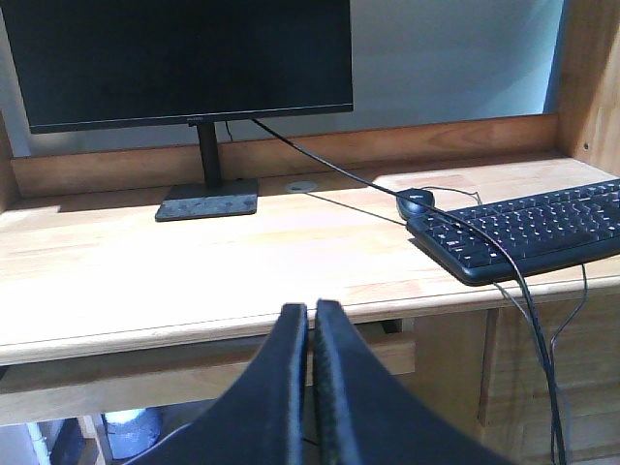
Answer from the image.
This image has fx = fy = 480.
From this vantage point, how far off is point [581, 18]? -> 94.1 cm
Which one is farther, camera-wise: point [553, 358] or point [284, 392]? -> point [553, 358]
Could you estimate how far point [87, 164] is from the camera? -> 96.8 cm
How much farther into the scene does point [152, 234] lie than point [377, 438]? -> 70.1 cm
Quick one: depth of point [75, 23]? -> 73.7 cm
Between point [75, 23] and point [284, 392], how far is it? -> 81.5 cm
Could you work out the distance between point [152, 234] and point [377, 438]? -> 74.7 cm
